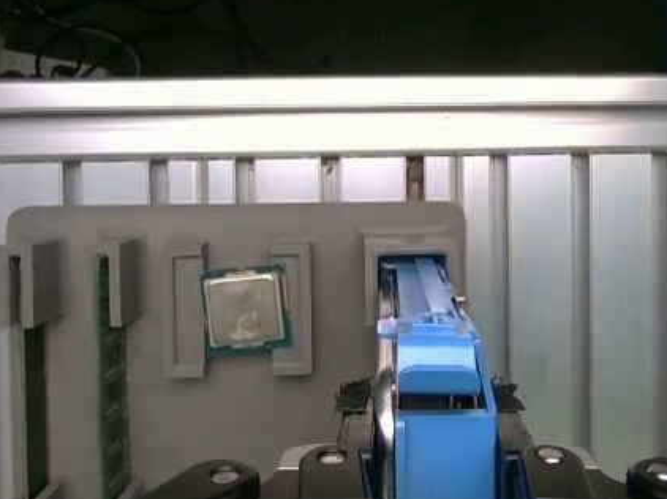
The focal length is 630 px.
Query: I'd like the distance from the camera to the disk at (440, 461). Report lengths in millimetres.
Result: 125 mm
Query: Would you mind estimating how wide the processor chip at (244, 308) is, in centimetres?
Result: 4 cm
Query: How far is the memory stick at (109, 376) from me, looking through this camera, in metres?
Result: 0.26 m
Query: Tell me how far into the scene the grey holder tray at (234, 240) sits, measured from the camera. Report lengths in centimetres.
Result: 28 cm
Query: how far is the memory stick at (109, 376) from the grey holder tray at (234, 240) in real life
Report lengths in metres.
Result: 0.08 m
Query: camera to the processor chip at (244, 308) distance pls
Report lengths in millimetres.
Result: 269 mm
